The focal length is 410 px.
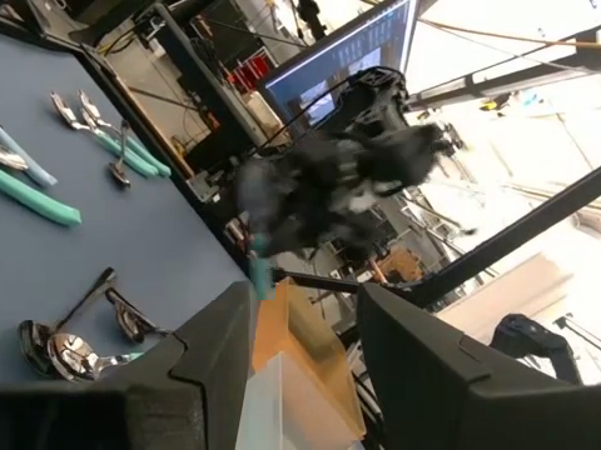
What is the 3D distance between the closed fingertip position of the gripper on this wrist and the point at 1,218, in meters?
0.31

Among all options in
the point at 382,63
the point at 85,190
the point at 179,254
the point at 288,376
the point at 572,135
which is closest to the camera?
the point at 85,190

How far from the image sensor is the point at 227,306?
8.6 cm

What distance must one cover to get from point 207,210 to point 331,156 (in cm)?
39.7

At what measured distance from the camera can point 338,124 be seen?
2.398ft

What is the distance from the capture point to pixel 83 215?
1.331 ft

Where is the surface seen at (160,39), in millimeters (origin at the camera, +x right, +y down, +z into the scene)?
(-388, -516, 1098)

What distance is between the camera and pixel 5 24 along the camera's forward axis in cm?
48.7

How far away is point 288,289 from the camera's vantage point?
722 mm

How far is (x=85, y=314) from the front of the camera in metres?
0.32

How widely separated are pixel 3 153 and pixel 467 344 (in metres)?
0.40

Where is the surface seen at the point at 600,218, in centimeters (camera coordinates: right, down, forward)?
(300.0, -6.8, 428.4)

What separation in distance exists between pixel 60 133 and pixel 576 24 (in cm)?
328.1

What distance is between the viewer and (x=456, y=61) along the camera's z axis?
3.82 metres

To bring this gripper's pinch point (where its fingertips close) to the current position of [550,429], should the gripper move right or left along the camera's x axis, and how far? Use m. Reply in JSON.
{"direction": "right", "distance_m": 0.025}

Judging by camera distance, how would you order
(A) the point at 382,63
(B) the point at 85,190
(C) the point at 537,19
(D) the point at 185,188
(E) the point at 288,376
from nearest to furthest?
(B) the point at 85,190 < (E) the point at 288,376 < (D) the point at 185,188 < (A) the point at 382,63 < (C) the point at 537,19

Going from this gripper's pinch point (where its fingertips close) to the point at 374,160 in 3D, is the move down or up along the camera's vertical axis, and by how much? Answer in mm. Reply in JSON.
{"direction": "up", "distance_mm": 91}

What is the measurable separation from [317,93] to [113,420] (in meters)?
1.14

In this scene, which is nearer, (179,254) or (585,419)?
(585,419)

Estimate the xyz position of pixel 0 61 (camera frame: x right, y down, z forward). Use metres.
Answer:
(-0.349, -0.191, 0.444)

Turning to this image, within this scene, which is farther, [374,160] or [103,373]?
[374,160]

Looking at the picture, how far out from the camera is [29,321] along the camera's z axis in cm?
25.0

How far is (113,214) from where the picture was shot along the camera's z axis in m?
0.46

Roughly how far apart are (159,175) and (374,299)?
0.66 m

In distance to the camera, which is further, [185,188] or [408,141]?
[185,188]

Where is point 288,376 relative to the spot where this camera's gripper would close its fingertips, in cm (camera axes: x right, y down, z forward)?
(-1.7, 16.5, 38.1)

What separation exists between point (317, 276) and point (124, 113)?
1.630 feet
